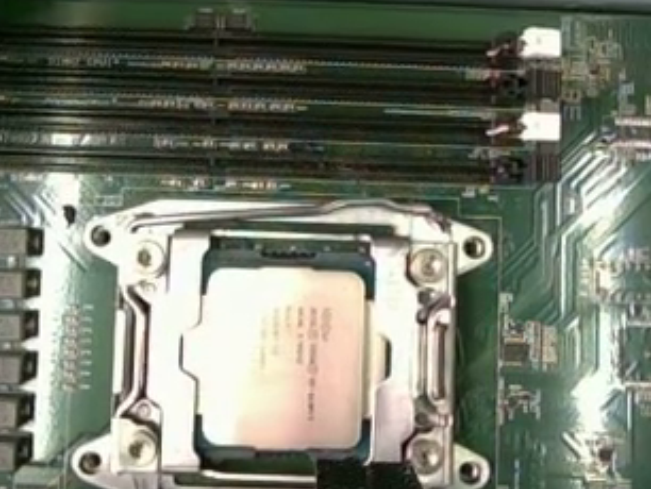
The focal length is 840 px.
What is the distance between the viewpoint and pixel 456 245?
21.3cm

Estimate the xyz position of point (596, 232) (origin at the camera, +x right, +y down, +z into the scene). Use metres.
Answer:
(0.070, -0.003, 0.218)

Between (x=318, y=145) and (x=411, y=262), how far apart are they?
3.8 centimetres

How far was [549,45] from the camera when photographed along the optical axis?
199 millimetres

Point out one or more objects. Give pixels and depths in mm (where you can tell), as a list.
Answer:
- thin wire lever [275,211]
- green motherboard [635,351]: 218 mm
- cpu cover [424,341]: 209 mm

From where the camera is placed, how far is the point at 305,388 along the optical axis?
8.11 inches

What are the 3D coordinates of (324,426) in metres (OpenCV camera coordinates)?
(0.000, 0.043, 0.206)

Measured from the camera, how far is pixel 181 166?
211 mm

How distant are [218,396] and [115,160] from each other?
64 millimetres

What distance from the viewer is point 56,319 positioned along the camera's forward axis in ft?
0.694

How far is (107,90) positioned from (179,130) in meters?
0.021

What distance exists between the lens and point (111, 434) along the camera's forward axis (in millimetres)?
208

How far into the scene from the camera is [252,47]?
21.1 centimetres

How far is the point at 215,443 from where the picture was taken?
0.685 feet

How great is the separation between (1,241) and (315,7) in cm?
9.8
